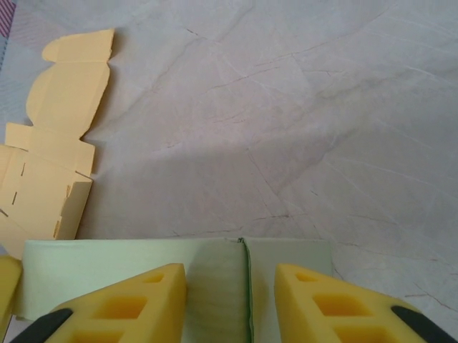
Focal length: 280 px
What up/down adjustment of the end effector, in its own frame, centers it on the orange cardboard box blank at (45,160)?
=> down: 0.082 metres
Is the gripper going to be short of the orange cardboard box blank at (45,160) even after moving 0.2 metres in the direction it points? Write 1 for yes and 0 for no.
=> 1
